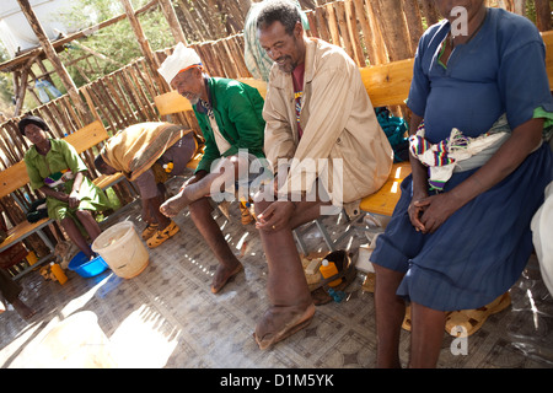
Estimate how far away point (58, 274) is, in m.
4.89
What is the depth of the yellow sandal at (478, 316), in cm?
225.6
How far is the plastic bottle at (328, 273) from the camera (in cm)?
292.4
